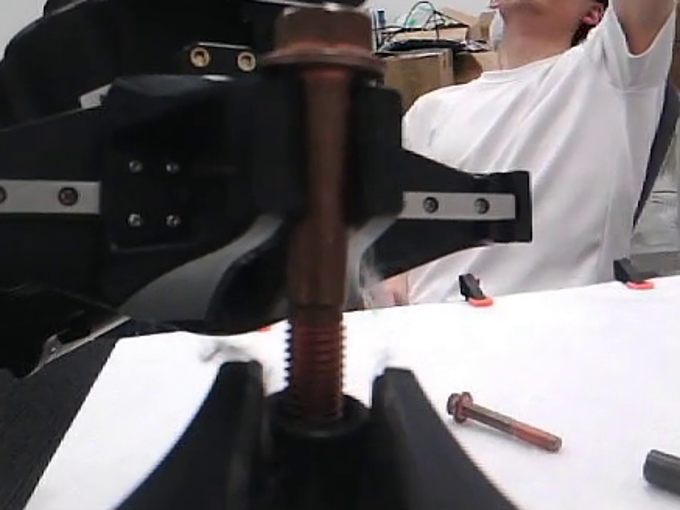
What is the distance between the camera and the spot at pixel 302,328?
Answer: 11.1 centimeters
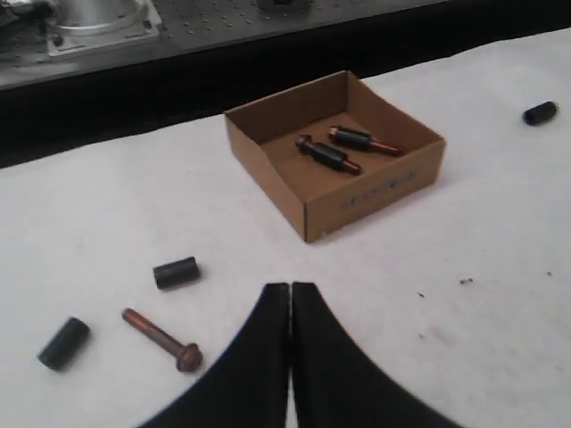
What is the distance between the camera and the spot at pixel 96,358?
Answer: 30.8 centimeters
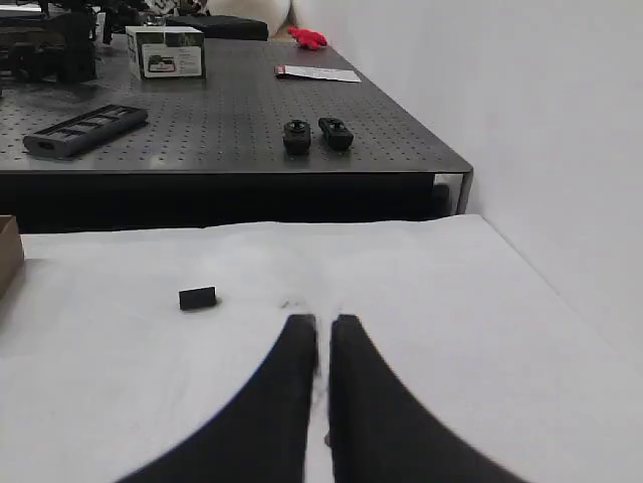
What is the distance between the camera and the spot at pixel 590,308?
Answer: 35.2 centimeters
